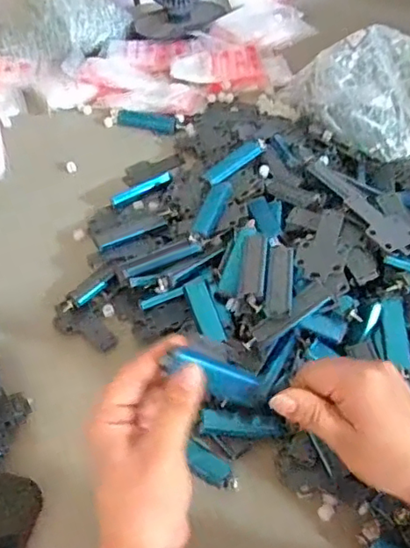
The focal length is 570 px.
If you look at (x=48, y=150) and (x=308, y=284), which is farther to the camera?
(x=48, y=150)

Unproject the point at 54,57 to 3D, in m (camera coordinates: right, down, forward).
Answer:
(-0.204, -0.292, 0.828)

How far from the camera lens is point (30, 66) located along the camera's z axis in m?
0.832

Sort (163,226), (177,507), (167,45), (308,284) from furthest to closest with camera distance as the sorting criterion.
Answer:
1. (167,45)
2. (163,226)
3. (308,284)
4. (177,507)

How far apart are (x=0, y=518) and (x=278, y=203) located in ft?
1.258

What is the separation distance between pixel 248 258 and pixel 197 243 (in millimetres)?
60

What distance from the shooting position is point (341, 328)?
18.87 inches

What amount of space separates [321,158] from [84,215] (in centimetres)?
27.9

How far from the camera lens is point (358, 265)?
49.8 centimetres

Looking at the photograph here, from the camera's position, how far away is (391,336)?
1.532ft

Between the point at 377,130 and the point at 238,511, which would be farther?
the point at 377,130

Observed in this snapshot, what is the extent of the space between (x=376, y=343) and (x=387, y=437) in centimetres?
14.4

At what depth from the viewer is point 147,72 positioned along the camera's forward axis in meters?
0.814

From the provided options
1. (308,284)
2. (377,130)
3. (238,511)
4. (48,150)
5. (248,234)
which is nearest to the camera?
(238,511)

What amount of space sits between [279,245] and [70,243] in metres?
0.235

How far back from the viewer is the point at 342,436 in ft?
1.131

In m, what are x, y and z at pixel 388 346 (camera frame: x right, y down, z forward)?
(0.153, 0.060, 0.463)

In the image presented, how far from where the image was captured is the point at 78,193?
0.685m

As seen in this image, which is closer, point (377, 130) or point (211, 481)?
point (211, 481)

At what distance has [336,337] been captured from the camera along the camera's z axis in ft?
1.564

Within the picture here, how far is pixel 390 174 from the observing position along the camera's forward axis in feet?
2.112

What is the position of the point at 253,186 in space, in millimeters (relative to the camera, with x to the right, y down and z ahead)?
(51, -90, 608)

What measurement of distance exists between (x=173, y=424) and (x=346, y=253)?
24.9 centimetres
